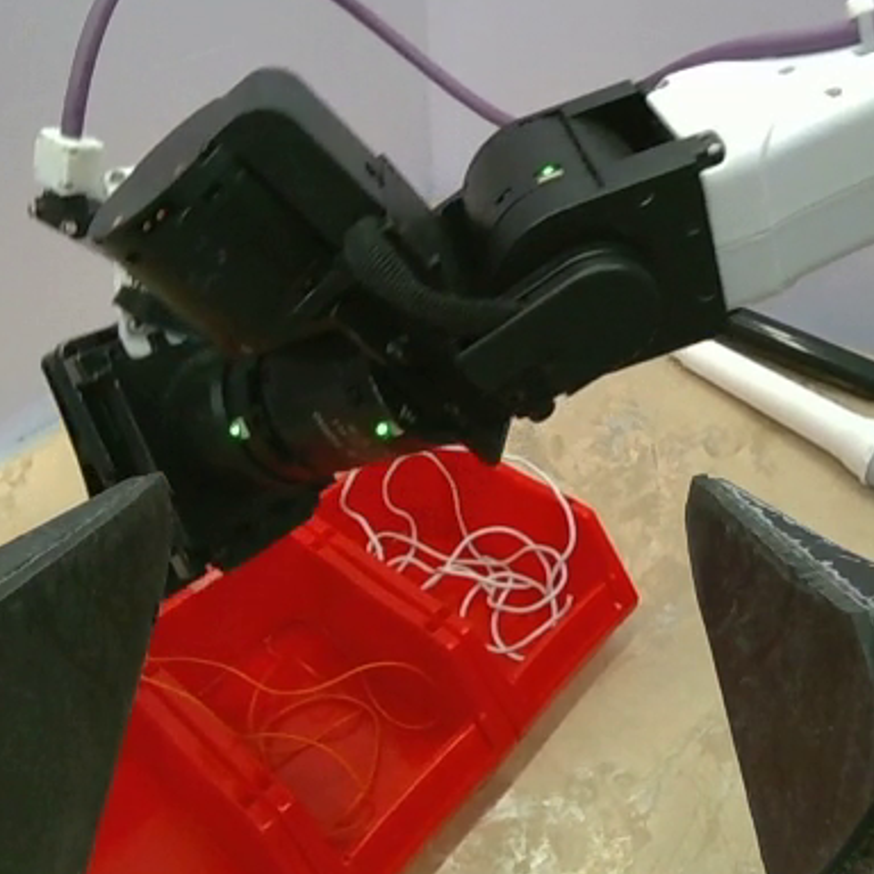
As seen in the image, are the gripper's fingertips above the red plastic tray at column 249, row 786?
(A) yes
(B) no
A
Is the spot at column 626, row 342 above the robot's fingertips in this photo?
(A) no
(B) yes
B
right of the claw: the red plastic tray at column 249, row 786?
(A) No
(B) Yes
A
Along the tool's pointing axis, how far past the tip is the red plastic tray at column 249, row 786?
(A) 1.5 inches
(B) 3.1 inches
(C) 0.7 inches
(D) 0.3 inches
A
